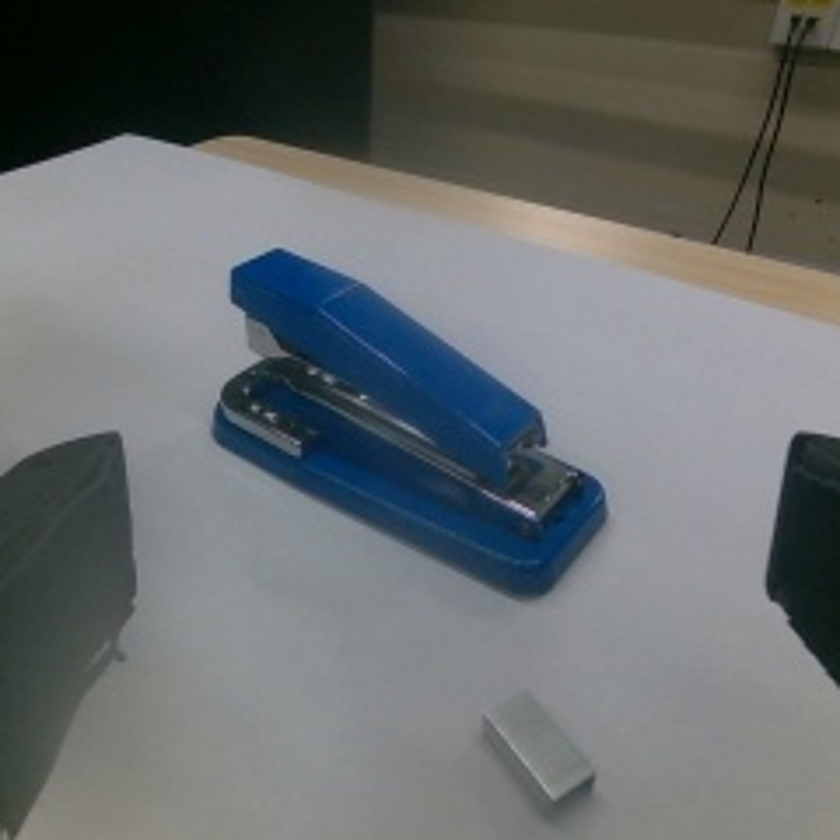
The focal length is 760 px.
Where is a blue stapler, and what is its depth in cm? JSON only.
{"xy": [369, 414], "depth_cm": 23.8}
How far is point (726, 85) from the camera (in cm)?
123.5
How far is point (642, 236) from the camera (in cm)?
45.2
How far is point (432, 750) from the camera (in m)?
0.17
